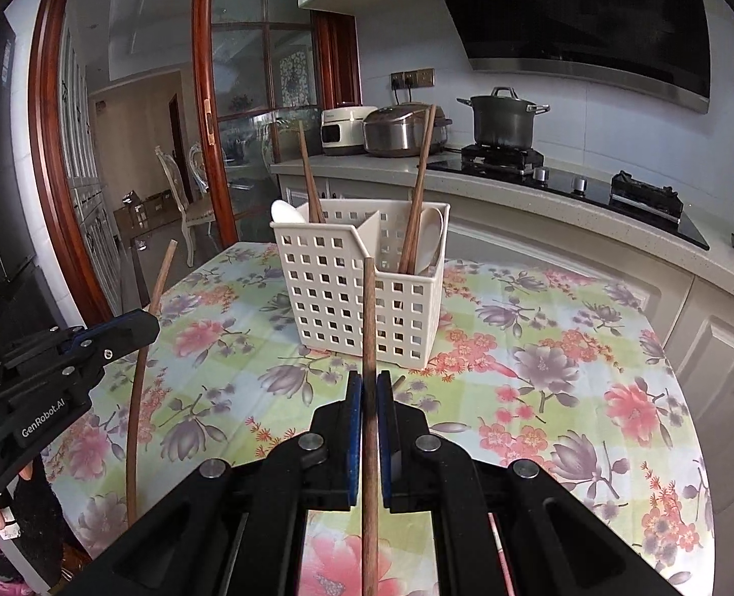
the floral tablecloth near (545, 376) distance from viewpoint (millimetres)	281
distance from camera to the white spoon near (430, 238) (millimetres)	295
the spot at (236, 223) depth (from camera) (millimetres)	1440
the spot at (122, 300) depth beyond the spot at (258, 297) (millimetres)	1587
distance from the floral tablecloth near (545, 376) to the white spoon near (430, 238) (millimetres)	186
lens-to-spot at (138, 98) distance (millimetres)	3455
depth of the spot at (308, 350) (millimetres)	345
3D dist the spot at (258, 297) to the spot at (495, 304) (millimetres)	342
